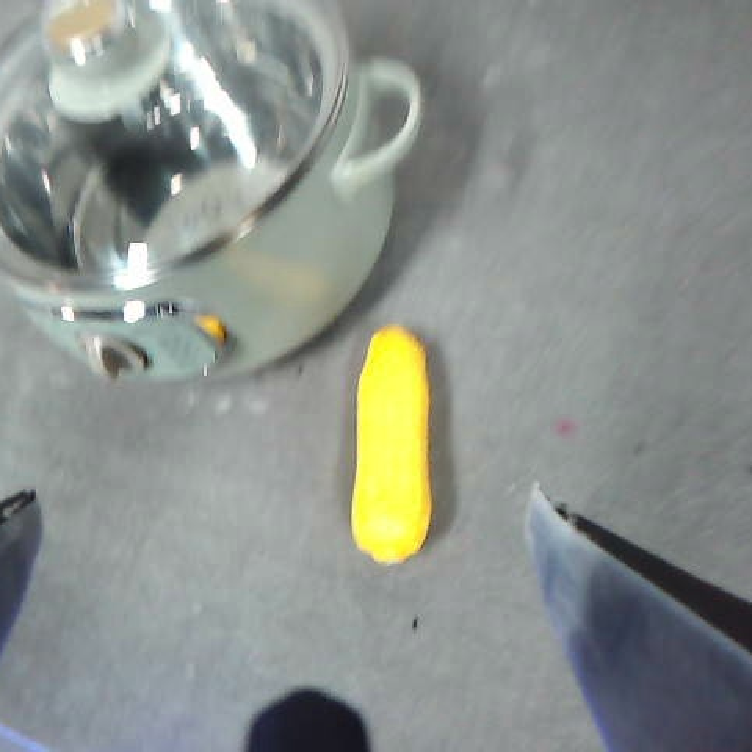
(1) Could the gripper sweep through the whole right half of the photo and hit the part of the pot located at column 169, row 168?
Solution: No
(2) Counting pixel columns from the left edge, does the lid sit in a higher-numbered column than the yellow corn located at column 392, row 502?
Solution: No
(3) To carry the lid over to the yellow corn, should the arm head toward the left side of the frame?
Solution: No
